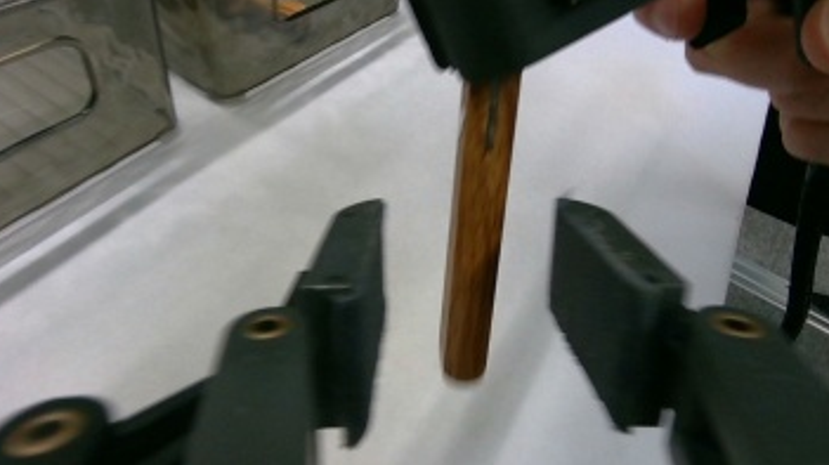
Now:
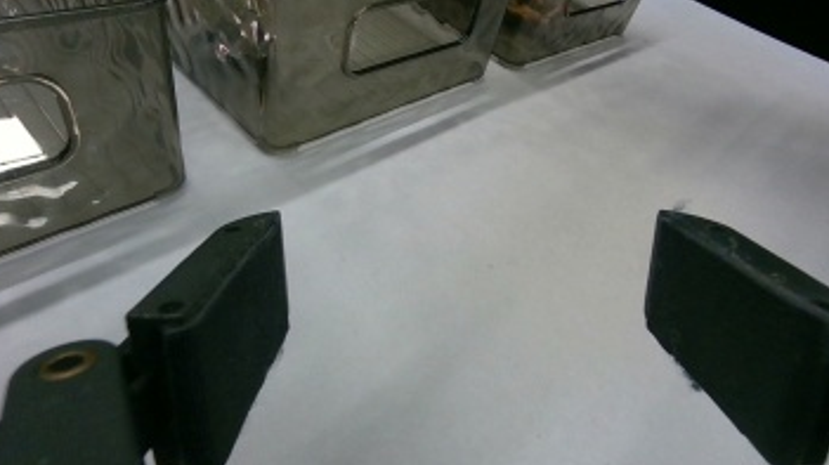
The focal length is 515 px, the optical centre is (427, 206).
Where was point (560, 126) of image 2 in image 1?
[282, 183]
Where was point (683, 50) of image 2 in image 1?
hidden
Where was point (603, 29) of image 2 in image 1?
[362, 16]
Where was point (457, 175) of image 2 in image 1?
[95, 321]
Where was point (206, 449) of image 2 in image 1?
on the gripper
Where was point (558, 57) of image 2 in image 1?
[301, 68]
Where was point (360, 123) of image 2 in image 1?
out of view
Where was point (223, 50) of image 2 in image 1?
out of view
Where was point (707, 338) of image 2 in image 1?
on the gripper
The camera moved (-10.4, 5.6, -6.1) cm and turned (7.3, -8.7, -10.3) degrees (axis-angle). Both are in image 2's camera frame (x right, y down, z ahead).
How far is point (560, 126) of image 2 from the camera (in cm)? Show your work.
Match in image 1: (282, 183)
Lens distortion: small
With the camera's turn undone = (282, 183) rotated by (-7.3, 8.7, 10.3) degrees = (364, 230)
Disparity in x = 364 - 560 = -196 px
Pixels from centre = 364 - 427 = -63 px
Depth = (focal length × move right - pixels from centre × move ahead) / disparity = (515 × (-10.4) - (-63) × (-6.1)) / (-196) = (-5356 - 384.3) / (-196) = -5740.3 / (-196) = 29.3 cm
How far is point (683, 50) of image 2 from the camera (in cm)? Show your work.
Match in image 1: hidden, so can't triangulate
Estimated depth ≈ 41.4 cm
